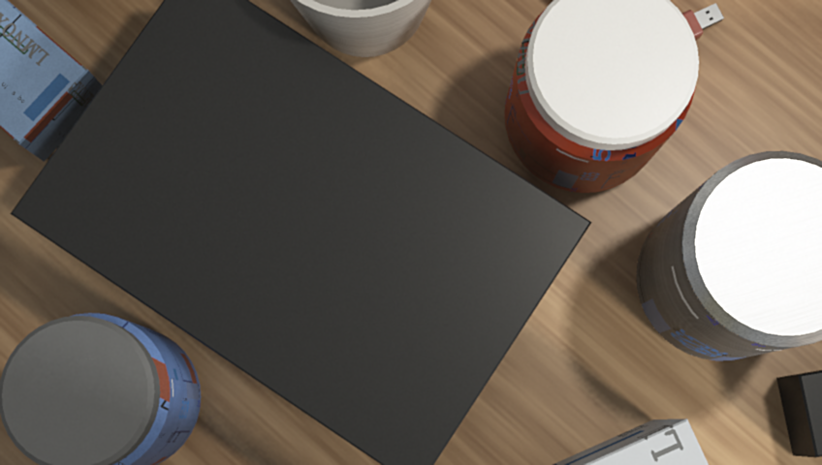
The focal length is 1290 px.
Prompt: Tell me how far it is between the can seen at x=740, y=261 and the jar seen at x=98, y=393. I need it in mm. A rough figure will do. Reply in plain English.
Response: Roughly 243 millimetres in a straight line.

Prompt: Find the distance between the can seen at x=740, y=261 and the camera. I need it in mm. A rough figure will do. Reply in plain English.
Response: 476 millimetres.

Prompt: what's the real distance the spot at pixel x=7, y=43 to the spot at pixel x=632, y=437
I need it in mm. A rough figure will do. Reply in plain English.
Response: The distance is about 317 millimetres.

Prompt: What depth would a depth sensor at the camera report for the jar seen at x=98, y=393? I need it in mm. A rough figure will do. Reply in plain English.
Response: That's 481 millimetres.

